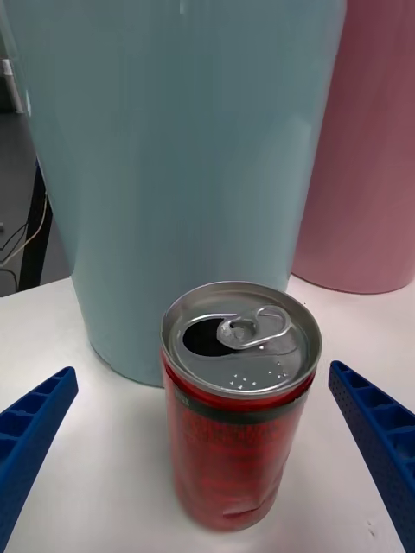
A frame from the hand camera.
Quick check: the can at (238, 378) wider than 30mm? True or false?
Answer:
true
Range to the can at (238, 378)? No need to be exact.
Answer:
97mm
